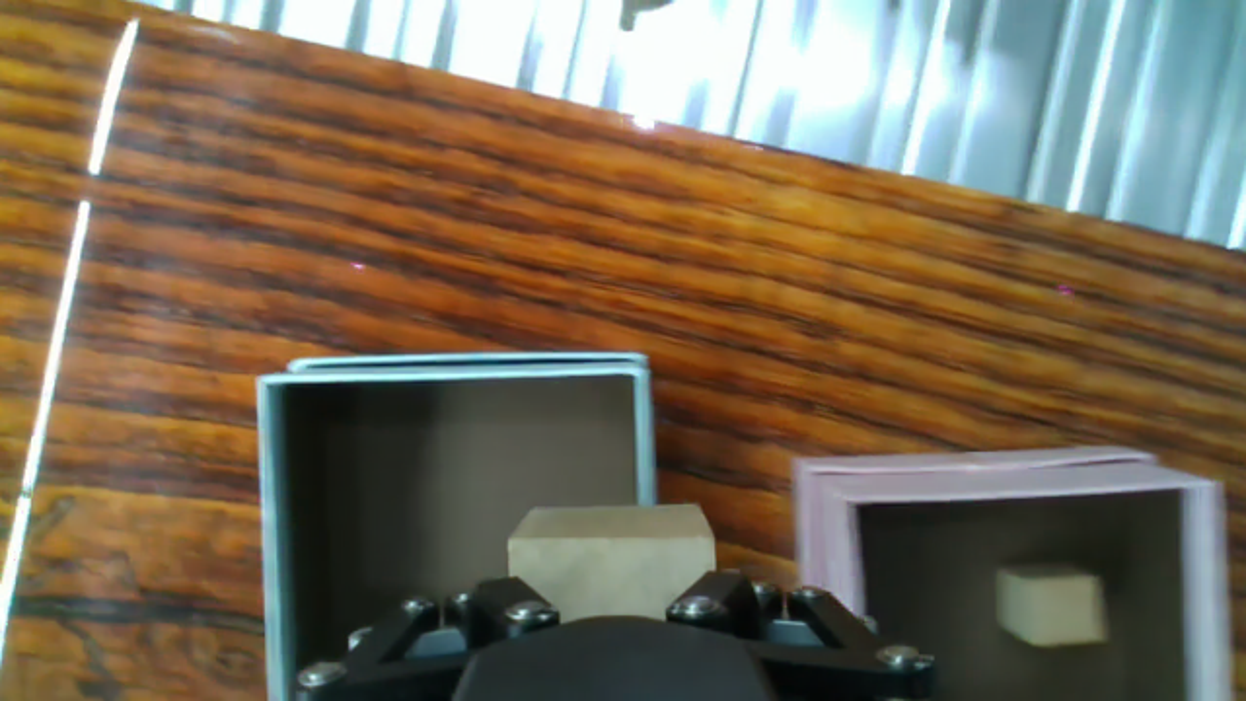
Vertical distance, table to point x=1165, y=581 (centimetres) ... 4.6
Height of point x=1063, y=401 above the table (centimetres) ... 0.0
